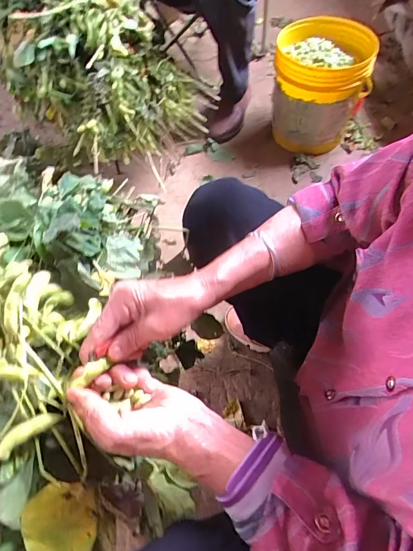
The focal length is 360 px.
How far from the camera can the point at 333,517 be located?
270mm

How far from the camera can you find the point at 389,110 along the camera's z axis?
1.133m

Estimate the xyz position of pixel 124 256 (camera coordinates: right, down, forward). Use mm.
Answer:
(-99, -23, 435)

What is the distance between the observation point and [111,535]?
36.0 cm

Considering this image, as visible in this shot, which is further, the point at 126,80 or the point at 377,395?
the point at 126,80

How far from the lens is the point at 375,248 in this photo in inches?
13.30

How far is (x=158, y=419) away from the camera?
0.302 metres

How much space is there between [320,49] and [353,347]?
865 mm

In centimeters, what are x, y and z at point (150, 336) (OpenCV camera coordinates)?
(-5.1, 5.6, 32.8)

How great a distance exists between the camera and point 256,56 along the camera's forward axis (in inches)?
50.55

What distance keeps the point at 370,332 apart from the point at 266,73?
1206mm

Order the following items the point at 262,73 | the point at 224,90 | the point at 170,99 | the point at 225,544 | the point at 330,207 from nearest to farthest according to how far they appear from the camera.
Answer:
1. the point at 225,544
2. the point at 330,207
3. the point at 170,99
4. the point at 224,90
5. the point at 262,73

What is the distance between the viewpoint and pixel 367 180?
347mm

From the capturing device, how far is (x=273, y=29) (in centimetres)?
145.1

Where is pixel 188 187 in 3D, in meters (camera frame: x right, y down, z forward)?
(-0.049, -0.244, 0.998)

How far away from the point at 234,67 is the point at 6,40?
20.73 inches

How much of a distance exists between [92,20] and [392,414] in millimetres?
853

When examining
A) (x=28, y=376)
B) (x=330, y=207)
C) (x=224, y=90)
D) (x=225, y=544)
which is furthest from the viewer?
(x=224, y=90)

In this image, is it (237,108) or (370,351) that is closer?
(370,351)

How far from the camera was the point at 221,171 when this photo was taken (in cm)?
103.0

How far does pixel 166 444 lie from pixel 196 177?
834mm

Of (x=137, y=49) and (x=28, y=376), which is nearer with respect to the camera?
(x=28, y=376)

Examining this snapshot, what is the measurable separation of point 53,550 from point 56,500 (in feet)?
0.143
